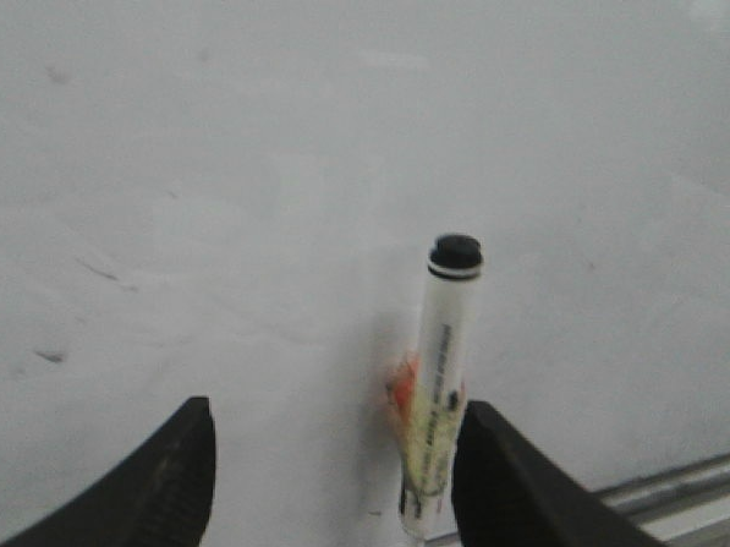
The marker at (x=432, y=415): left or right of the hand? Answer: Pretty sure it's right.
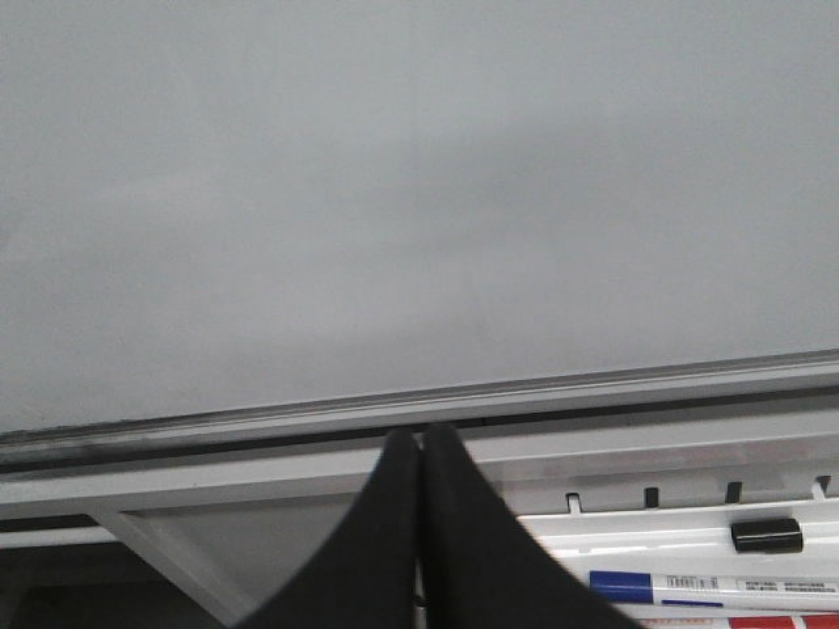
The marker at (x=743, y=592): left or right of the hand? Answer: Pretty sure it's right.
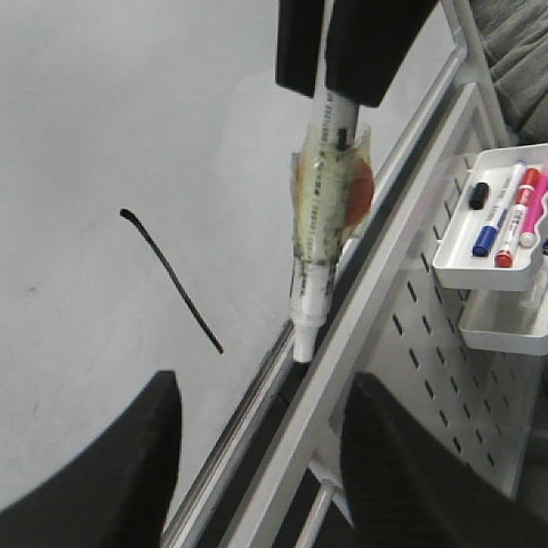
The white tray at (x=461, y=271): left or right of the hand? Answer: Pretty sure it's right.
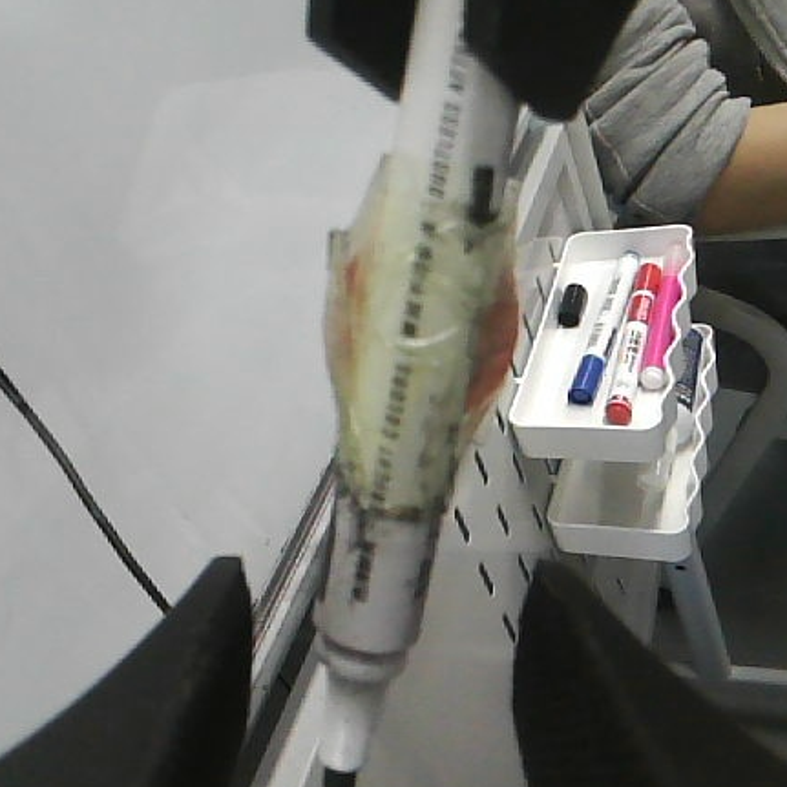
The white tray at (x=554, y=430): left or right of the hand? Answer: Pretty sure it's right.
